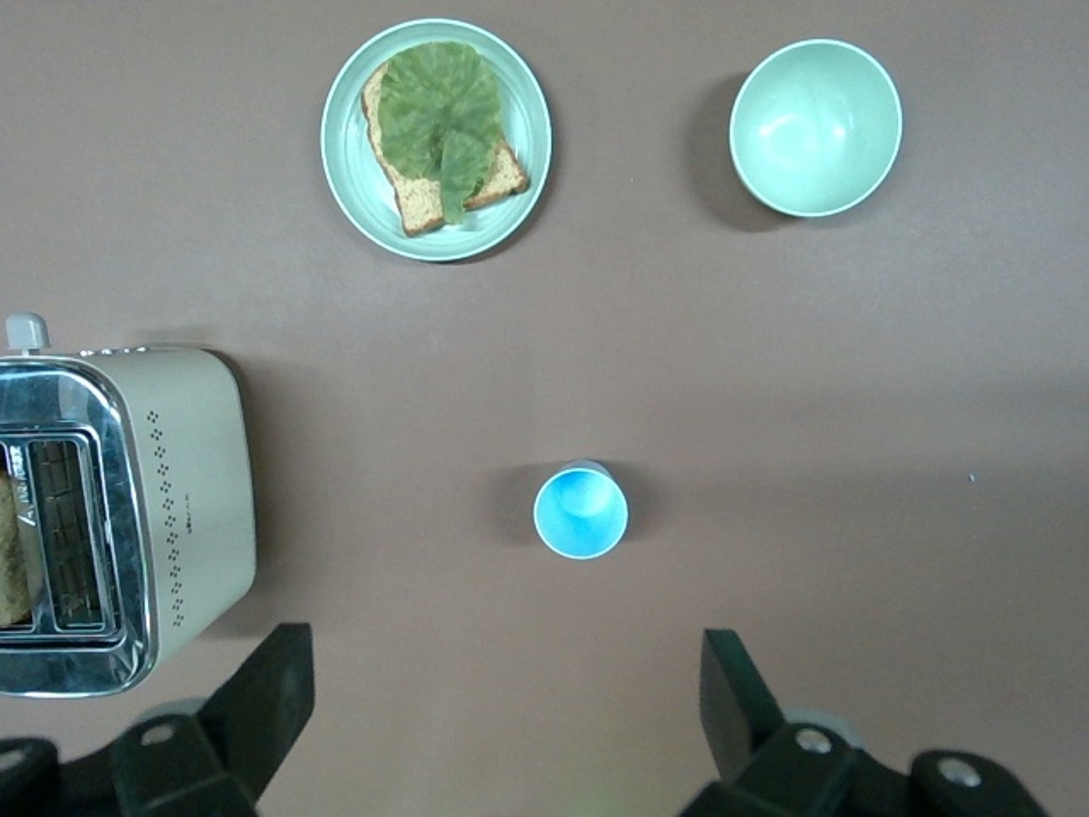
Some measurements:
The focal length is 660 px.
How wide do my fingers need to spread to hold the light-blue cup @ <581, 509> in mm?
84 mm
